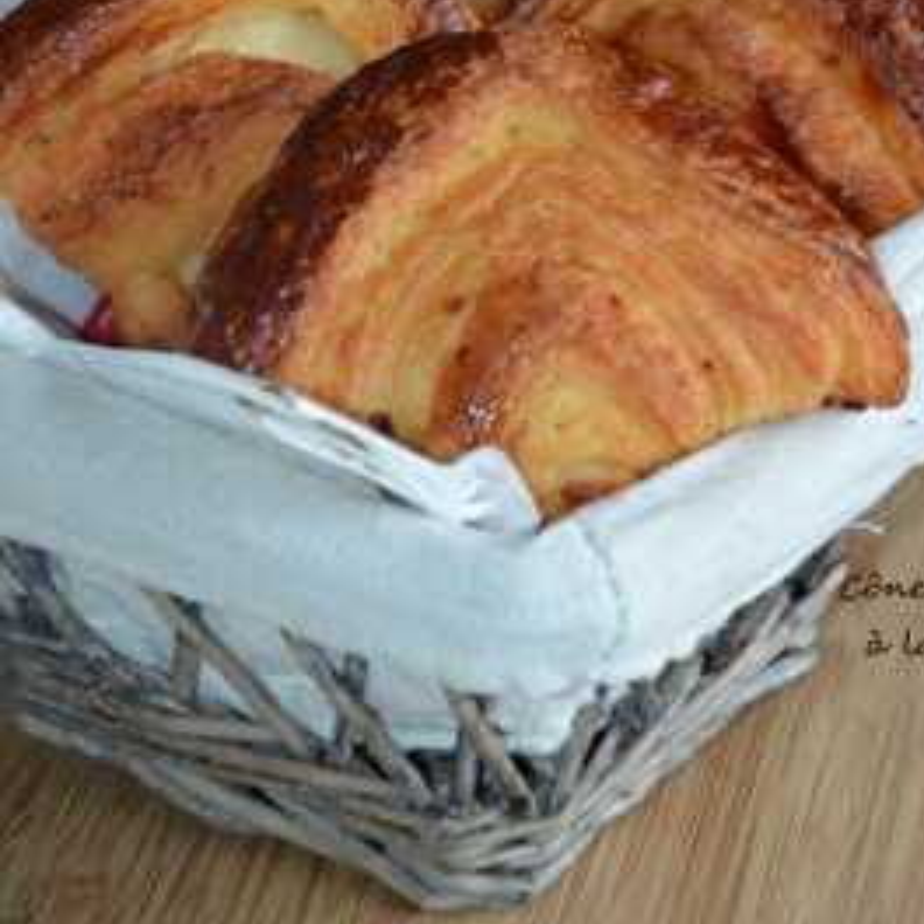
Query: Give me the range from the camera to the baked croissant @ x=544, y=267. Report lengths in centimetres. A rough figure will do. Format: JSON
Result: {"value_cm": 71}
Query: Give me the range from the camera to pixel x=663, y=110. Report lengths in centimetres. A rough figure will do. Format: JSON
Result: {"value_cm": 73}
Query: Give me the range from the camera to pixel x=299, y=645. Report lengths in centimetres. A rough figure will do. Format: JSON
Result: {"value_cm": 70}
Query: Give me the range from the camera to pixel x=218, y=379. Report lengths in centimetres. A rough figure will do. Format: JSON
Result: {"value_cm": 68}
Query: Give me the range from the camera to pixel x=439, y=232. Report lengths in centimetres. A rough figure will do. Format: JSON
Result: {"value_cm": 71}
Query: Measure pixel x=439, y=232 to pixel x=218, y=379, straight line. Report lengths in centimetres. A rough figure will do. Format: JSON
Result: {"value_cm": 4}
